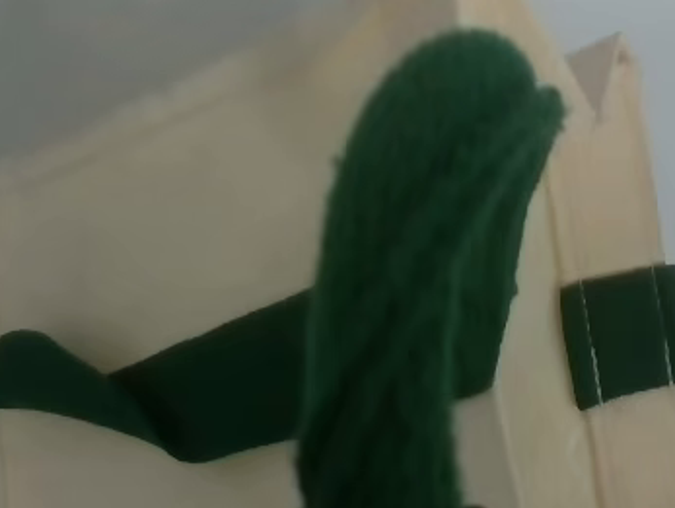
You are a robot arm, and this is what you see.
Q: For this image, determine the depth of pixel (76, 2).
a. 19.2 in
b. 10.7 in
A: a.
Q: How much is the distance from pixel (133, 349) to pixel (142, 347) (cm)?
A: 0.4 cm
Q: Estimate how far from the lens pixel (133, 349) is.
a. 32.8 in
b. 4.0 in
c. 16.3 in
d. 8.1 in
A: c.
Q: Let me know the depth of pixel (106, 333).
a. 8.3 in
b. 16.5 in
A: b.
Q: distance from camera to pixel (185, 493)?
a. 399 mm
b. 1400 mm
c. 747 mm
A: a.
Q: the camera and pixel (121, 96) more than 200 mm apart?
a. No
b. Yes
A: b.
